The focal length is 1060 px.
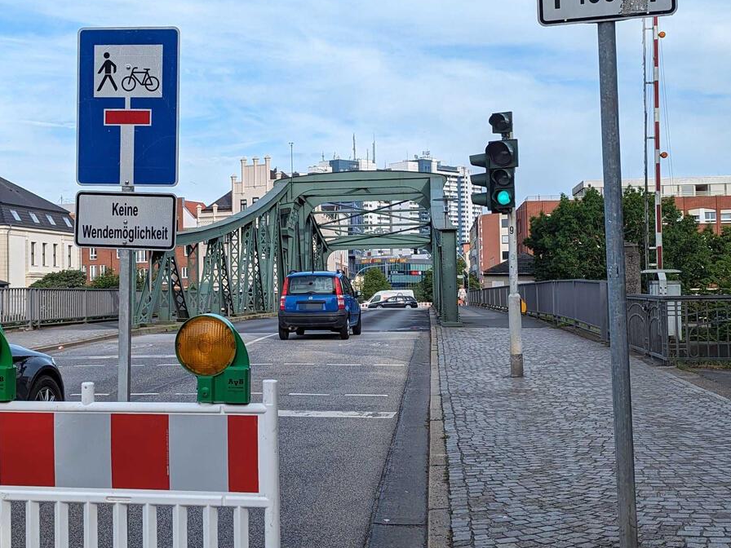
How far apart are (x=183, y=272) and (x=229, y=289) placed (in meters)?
2.09

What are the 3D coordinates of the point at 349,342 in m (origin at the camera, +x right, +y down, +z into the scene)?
(-0.39, 1.59, 24.72)

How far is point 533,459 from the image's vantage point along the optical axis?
7.87m

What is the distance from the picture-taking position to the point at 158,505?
3.35m

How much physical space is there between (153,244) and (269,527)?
161 cm

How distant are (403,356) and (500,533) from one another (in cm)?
1428

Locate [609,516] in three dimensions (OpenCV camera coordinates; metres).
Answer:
(1.30, 1.31, 5.92)

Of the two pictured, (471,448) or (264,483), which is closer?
(264,483)

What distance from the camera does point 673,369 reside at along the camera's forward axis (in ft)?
50.4

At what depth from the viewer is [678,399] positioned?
11.5 m

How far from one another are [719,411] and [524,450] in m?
3.00

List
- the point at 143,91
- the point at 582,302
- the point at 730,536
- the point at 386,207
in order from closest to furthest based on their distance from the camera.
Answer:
the point at 143,91, the point at 730,536, the point at 582,302, the point at 386,207

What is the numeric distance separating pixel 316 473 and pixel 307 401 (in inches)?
178

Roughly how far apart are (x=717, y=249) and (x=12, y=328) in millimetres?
36844

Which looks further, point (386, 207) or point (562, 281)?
point (386, 207)

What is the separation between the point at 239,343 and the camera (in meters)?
3.26

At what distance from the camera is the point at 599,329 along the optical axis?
22478mm

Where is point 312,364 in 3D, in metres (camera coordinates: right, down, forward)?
(-0.89, 1.51, 17.85)

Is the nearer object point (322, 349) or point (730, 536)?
point (730, 536)

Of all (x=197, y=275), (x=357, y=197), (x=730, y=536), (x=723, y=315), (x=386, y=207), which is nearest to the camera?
(x=730, y=536)

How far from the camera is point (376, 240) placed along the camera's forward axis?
76854 millimetres

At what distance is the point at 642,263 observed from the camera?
45.2 meters

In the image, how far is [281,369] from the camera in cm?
1668
